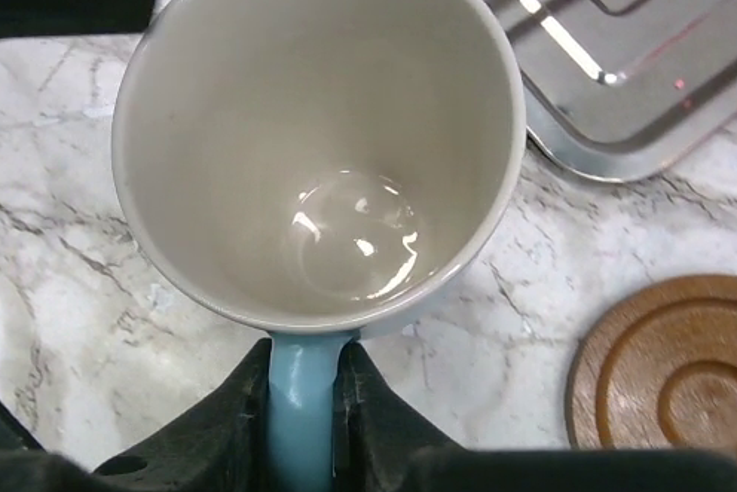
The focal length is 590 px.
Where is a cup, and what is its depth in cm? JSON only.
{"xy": [318, 128], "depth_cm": 16.3}
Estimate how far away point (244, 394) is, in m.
0.103
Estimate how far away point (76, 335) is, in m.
0.274
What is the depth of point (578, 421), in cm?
23.4
